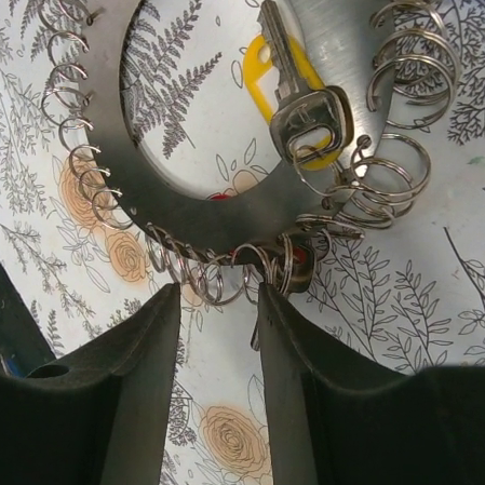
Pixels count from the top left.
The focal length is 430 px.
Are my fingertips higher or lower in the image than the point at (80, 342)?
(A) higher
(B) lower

A

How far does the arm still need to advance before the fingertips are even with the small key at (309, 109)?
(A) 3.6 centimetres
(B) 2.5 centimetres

A

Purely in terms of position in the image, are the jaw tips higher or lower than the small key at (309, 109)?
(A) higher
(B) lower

B

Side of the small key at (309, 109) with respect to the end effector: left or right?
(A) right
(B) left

A

